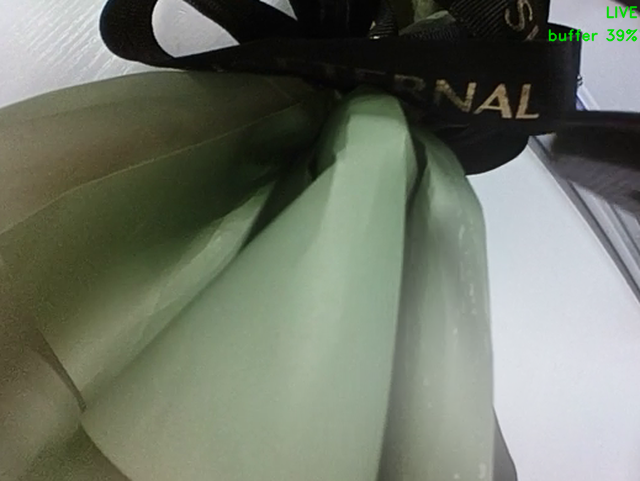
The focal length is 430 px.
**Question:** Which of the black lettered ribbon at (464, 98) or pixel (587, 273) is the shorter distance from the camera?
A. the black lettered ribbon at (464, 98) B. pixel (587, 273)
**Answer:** A. the black lettered ribbon at (464, 98)

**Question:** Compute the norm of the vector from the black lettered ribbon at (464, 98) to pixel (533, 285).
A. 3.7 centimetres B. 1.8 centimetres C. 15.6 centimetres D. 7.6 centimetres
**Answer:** C. 15.6 centimetres

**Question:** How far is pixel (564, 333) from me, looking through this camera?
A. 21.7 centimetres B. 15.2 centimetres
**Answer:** A. 21.7 centimetres

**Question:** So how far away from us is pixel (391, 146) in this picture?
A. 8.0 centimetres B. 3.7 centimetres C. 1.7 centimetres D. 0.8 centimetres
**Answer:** A. 8.0 centimetres

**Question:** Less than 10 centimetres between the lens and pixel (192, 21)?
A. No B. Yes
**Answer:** A. No

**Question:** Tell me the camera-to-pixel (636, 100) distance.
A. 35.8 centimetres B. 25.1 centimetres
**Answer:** A. 35.8 centimetres

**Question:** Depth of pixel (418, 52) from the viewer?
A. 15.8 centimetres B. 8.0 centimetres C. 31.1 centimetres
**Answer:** B. 8.0 centimetres

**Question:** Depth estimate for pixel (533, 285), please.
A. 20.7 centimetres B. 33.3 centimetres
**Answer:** A. 20.7 centimetres

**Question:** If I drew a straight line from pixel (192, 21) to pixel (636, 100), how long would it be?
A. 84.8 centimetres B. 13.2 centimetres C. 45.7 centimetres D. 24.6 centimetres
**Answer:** C. 45.7 centimetres

